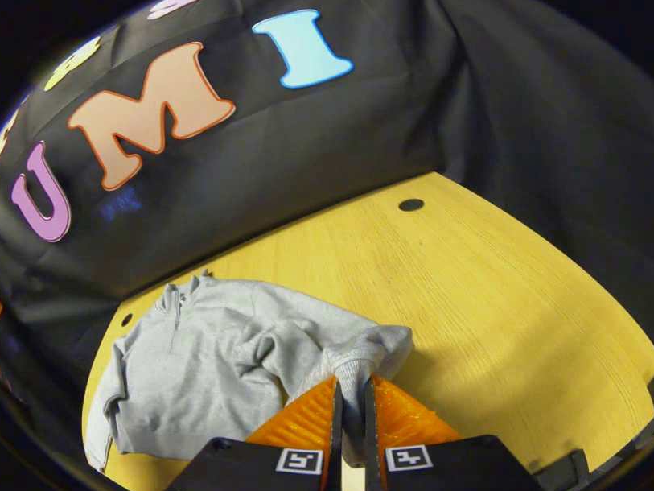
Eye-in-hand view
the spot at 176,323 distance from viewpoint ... 44.0 cm
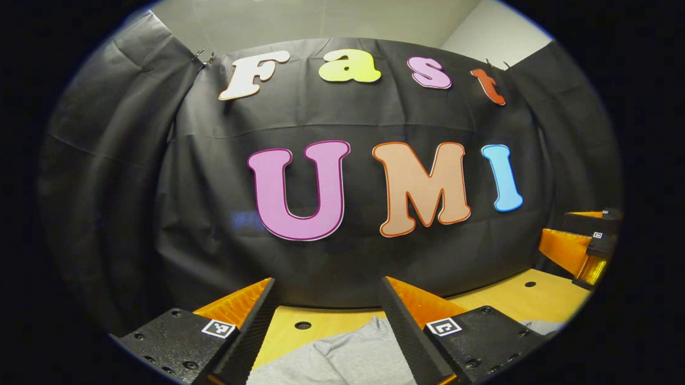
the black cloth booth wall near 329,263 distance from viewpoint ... 55.2 cm
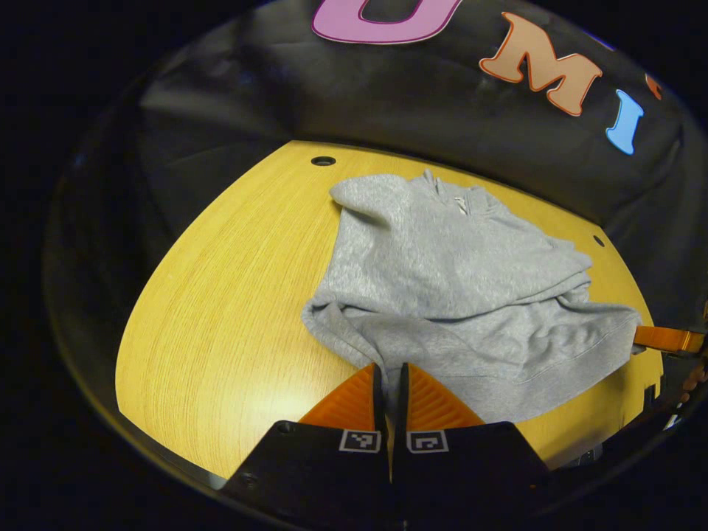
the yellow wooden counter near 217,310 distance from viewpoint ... 22.3 cm
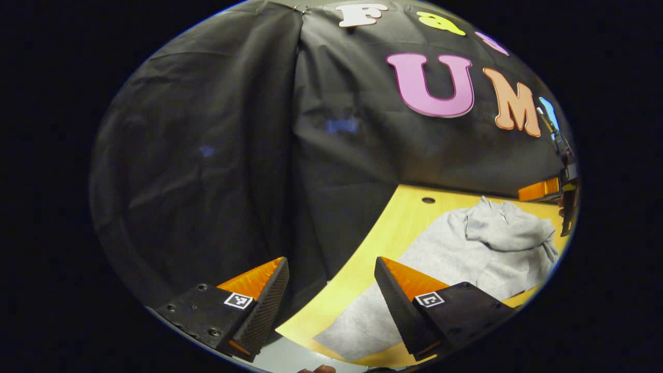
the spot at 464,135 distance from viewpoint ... 43.1 cm
